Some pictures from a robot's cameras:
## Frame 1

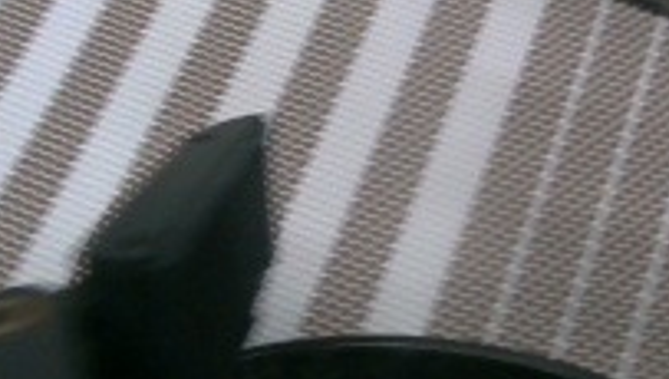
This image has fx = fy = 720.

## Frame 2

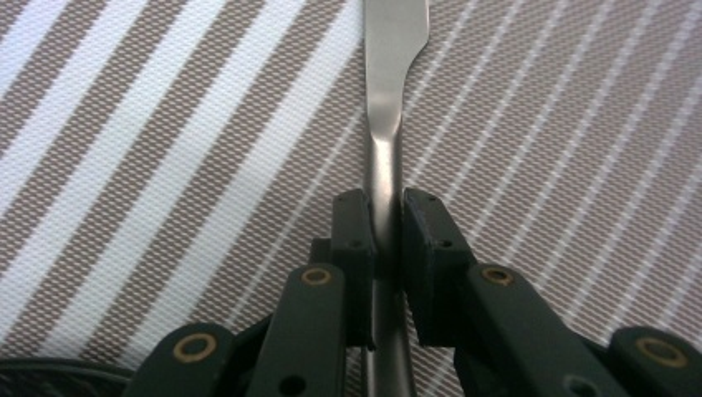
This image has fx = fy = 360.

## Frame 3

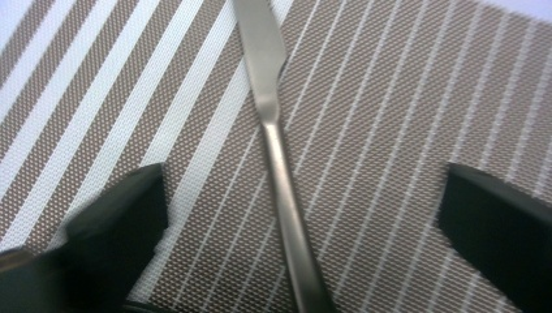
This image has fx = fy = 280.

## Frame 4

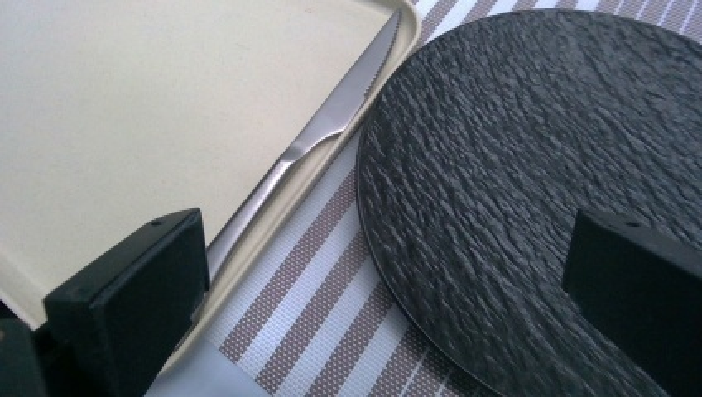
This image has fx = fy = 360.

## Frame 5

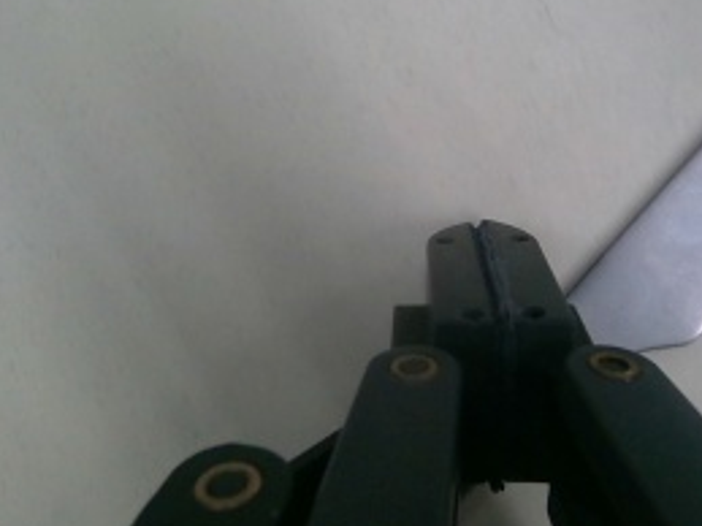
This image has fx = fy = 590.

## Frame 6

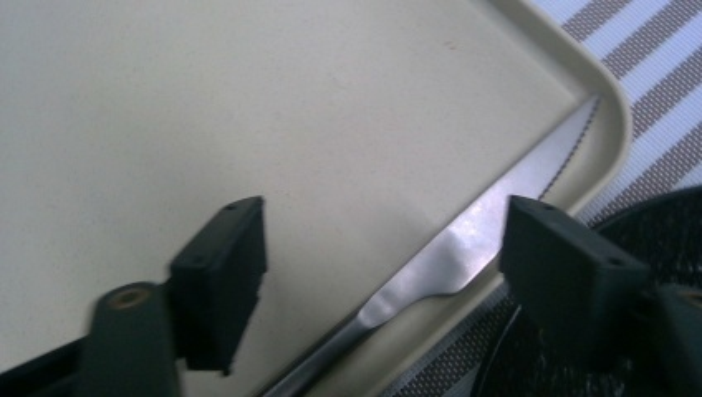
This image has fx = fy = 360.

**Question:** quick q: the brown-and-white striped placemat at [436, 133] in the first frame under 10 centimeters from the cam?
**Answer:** no

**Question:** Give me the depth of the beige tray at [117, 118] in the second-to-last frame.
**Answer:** Looks like 12.7 centimeters.

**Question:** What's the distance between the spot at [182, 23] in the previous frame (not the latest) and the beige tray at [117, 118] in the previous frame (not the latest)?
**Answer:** Best guess: 2.4 centimeters.

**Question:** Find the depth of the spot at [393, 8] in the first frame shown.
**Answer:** Looks like 15.1 centimeters.

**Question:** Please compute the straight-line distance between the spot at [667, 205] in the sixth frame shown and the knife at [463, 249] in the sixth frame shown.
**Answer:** Just about 6.7 centimeters.

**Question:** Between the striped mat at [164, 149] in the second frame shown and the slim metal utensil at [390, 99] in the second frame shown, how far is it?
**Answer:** Straight line: 7.3 centimeters.

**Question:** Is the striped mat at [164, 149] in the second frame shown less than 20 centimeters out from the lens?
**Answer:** yes

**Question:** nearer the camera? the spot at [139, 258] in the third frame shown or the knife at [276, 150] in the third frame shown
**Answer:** Should be the spot at [139, 258] in the third frame shown.

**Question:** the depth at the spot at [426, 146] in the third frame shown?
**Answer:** Roughly 13.3 centimeters from the viewpoint.

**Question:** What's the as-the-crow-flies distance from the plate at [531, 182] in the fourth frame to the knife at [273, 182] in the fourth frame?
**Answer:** That's roughly 13.3 centimeters.

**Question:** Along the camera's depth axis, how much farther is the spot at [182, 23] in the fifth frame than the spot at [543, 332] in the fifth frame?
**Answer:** Around 5.0 centimeters, I think.

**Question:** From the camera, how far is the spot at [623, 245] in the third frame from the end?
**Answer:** The spot at [623, 245] in the third frame from the end sits about 7.4 centimeters away.

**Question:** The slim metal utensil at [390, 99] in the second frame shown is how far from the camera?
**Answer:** Its depth is about 10.7 centimeters.

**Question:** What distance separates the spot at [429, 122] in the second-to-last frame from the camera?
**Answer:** The spot at [429, 122] in the second-to-last frame sits about 11.2 centimeters away.

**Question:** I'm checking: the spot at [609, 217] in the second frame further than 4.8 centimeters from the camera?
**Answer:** yes

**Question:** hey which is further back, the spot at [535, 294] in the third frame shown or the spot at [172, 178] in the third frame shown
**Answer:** The farther one is the spot at [172, 178] in the third frame shown.

